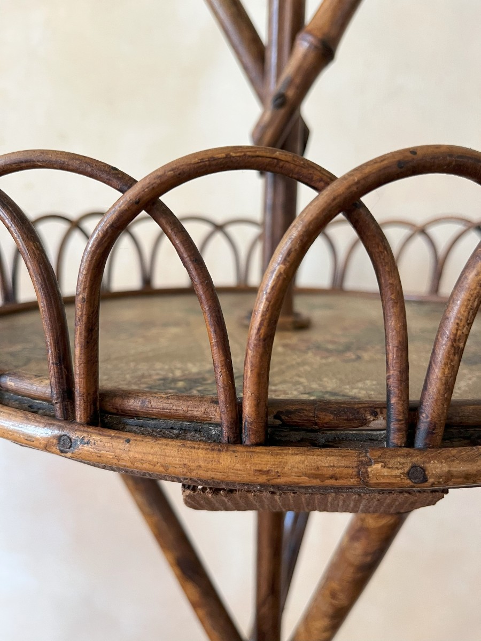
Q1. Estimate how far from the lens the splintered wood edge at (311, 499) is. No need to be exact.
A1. About 0.29 meters

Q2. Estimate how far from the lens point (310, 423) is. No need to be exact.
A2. About 0.28 meters

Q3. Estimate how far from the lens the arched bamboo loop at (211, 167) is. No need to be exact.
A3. About 0.26 meters

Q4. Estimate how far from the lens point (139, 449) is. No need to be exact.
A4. About 0.28 meters

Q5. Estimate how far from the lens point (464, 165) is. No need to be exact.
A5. About 0.25 meters

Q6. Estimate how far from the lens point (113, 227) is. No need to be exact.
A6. About 0.27 meters

